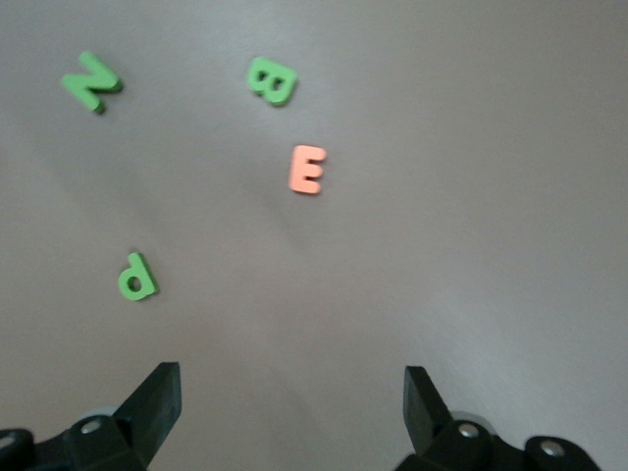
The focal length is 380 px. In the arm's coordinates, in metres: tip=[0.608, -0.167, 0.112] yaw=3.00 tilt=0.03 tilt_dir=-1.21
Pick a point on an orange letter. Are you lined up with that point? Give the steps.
Orange letter: at (301, 171)
Spot straight below the gripper: (305, 313)
Offset right in the picture ≈ 0.000 m
Offset up in the picture ≈ 0.103 m
Picture right, in the arm's axes = (cos(yaw), sin(yaw)) = (cos(3.00), sin(3.00)) = (-0.990, 0.141)
Picture up, in the arm's axes = (-sin(yaw), cos(yaw)) = (-0.141, -0.990)
Move = offset right · picture right + offset up · picture up = 0.000 · (-0.990, 0.141) + 0.103 · (-0.141, -0.990) = (-0.015, -0.102) m
New position = tip + move = (0.608, -0.167) + (-0.015, -0.102) = (0.593, -0.269) m
Length of the move = √((-0.015)² + (-0.102)²) = 0.103 m
Lined up (within 0.02 m)? 0.103 ≥ 0.02, so no
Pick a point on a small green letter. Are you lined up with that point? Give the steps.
Small green letter: at (135, 275)
Spot straight below the gripper: (305, 313)
Offset right in the picture ≈ -0.122 m
Offset up in the picture ≈ 0.032 m
Picture right, in the arm's axes = (cos(yaw), sin(yaw)) = (cos(3.00), sin(3.00)) = (-0.990, 0.141)
Picture up, in the arm's axes = (-sin(yaw), cos(yaw)) = (-0.141, -0.990)
Move = offset right · picture right + offset up · picture up = -0.122 · (-0.990, 0.141) + 0.032 · (-0.141, -0.990) = (0.116, -0.049) m
New position = tip + move = (0.608, -0.167) + (0.116, -0.049) = (0.724, -0.216) m
Length of the move = √(0.116² + (-0.049)²) = 0.126 m
Lined up (within 0.02 m)? 0.126 ≥ 0.02, so no
